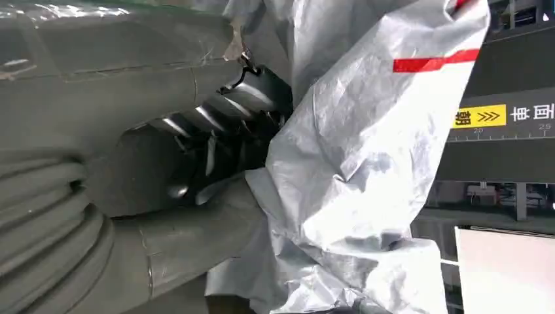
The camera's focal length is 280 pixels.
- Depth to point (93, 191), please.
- 18.4 centimeters.
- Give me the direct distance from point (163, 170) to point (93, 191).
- 5.2 centimeters.
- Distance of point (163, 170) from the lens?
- 22.3 centimeters.
